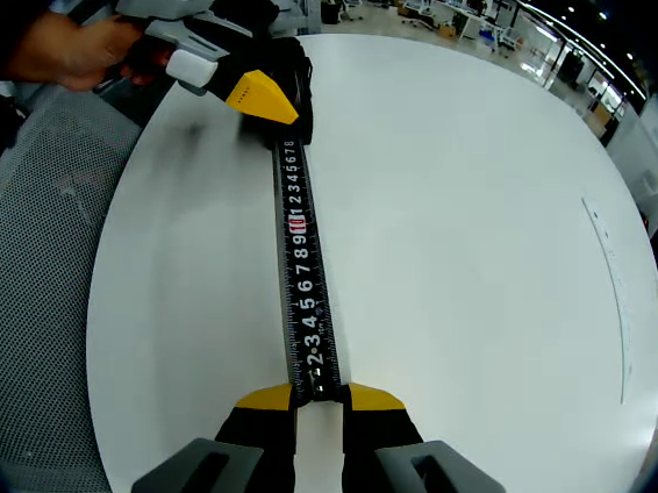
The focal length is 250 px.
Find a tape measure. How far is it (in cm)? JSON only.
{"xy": [307, 314], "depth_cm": 11.8}
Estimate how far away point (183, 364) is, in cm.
12.9
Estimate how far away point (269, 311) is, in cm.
14.0
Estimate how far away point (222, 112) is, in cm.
21.3
